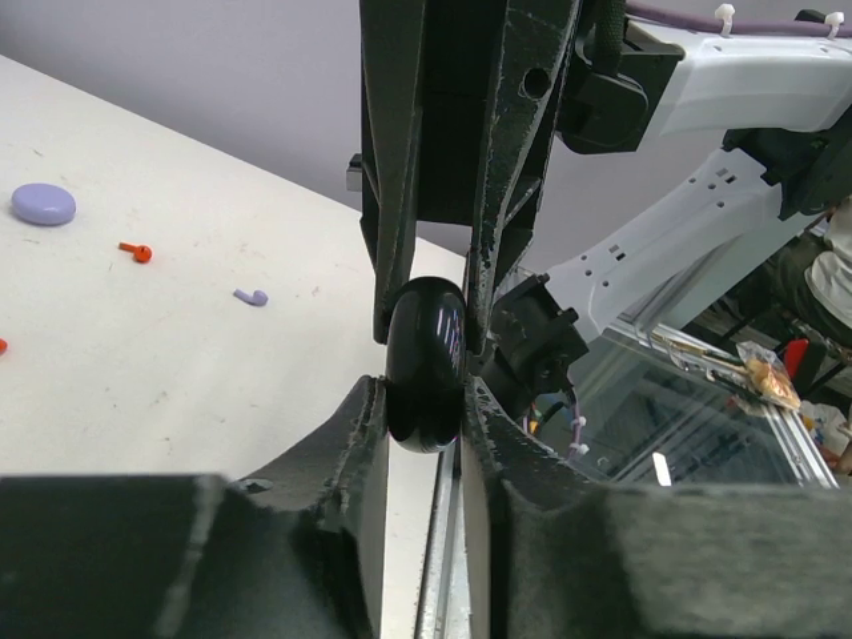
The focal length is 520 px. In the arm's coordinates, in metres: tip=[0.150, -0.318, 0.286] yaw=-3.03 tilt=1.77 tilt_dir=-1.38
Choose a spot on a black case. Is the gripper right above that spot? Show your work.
Black case: at (426, 360)
Going straight down, the gripper lands at: (426, 387)
Gap right in the image: about -0.009 m
Gap up in the image: about -0.013 m (measured parallel to the ground, though from here the point appears above the landing spot)
Image right, in the arm's axes = (cos(yaw), sin(yaw)) = (cos(-3.03), sin(-3.03)) = (-0.994, -0.111)
Image up, in the arm's axes = (-sin(yaw), cos(yaw)) = (0.111, -0.994)
Move = gap right * image right + gap up * image up = -0.009 * (-0.994, -0.111) + (-0.013) * (0.111, -0.994) = (0.008, 0.014) m
New position = tip + move = (0.150, -0.318) + (0.008, 0.014) = (0.158, -0.304) m
Distance to move = sqrt(0.008^2 + 0.014^2) = 0.016 m
Lined up (within 0.02 m)? 0.016 < 0.02, so yes
